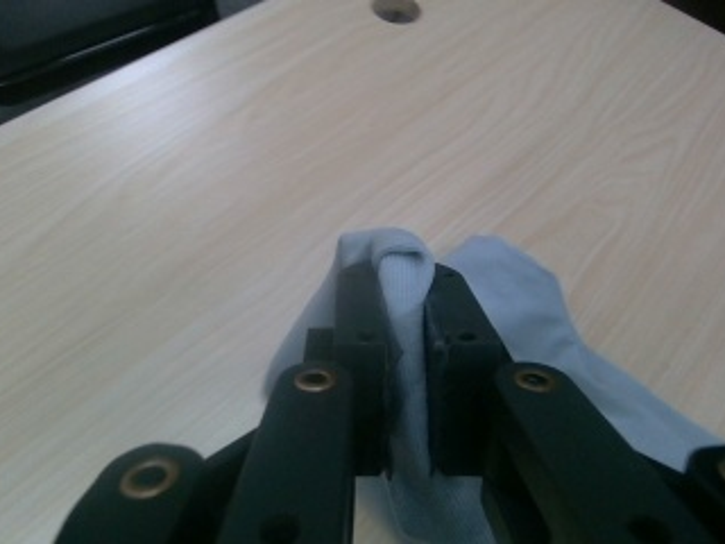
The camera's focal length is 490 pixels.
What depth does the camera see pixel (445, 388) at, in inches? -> 3.1 inches
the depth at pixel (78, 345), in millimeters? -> 280 millimeters
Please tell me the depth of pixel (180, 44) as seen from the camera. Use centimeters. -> 41.9 centimeters
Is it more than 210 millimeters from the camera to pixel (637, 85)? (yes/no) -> yes
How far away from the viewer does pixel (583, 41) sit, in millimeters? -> 494 millimeters
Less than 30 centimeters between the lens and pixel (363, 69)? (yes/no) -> no
